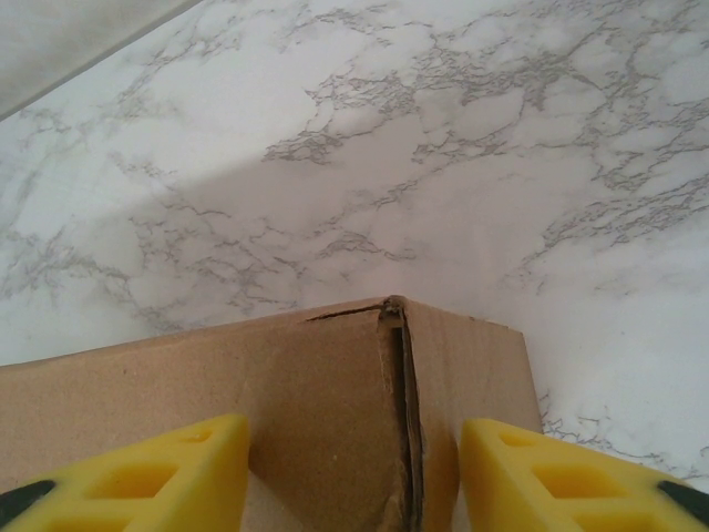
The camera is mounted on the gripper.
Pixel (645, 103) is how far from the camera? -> 20.4 centimetres or so.
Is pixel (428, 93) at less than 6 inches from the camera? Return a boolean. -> false
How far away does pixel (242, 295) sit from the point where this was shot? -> It's about 30.7 centimetres away.
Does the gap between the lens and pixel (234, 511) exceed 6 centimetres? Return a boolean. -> true
